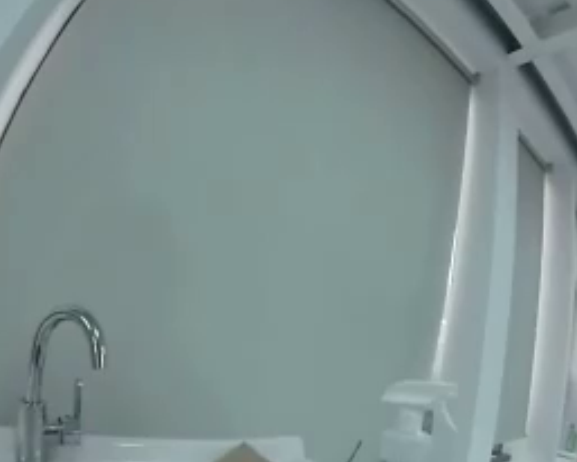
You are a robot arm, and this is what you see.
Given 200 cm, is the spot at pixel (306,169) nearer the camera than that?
Yes

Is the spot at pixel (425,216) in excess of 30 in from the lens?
Yes

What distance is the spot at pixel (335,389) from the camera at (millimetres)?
Roughly 967 mm

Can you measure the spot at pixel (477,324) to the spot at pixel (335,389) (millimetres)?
Roughly 698 mm

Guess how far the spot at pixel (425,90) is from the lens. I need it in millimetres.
Roughly 1525 mm

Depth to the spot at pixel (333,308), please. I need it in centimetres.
Roughly 102.0 cm

